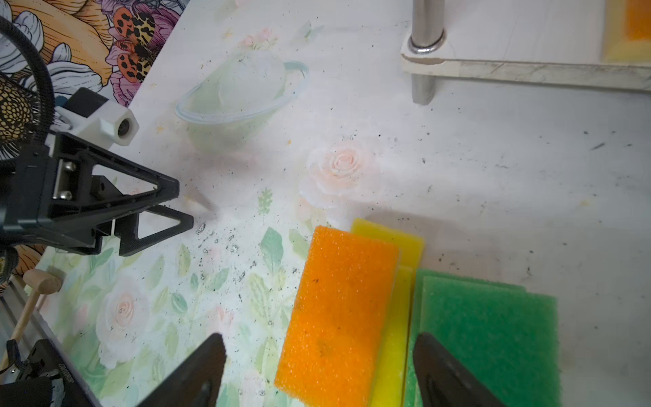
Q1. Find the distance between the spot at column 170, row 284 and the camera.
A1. 31.2 cm

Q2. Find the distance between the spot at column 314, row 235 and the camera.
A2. 18.4 cm

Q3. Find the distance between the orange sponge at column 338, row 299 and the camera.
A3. 16.4 cm

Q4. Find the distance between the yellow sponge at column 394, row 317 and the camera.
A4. 16.8 cm

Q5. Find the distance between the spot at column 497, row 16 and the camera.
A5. 18.6 cm

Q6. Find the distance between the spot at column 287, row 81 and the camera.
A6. 34.7 cm

